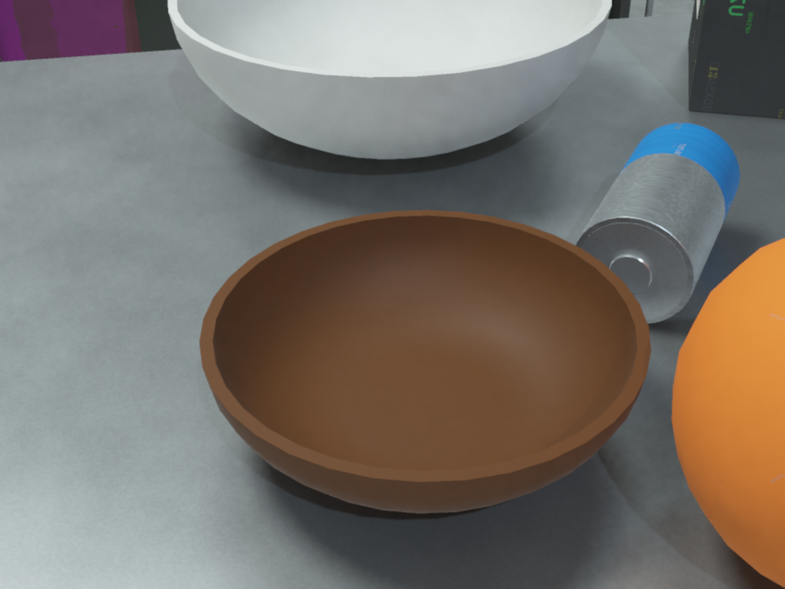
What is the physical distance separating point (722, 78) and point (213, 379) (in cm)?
24.7

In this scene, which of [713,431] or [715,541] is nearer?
[713,431]

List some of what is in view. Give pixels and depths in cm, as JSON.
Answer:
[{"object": "bowl", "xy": [424, 358], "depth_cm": 27.2}]

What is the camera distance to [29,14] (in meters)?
2.519

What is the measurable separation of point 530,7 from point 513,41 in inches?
0.57

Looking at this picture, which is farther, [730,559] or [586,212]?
[586,212]

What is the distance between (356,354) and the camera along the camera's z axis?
0.274 meters

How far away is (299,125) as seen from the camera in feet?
1.092

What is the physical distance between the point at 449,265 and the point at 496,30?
17.0cm

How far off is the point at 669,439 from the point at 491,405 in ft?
0.141

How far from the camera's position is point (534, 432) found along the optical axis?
249 mm

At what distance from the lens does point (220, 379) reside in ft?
0.747

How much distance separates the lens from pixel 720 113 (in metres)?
0.397

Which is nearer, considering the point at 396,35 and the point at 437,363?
the point at 437,363

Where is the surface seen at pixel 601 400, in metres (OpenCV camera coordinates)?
(0.048, 0.024, 0.243)

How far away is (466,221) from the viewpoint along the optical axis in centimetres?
28.2

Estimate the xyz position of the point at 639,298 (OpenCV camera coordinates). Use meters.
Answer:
(0.066, 0.001, 0.285)

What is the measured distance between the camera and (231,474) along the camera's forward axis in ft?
0.803
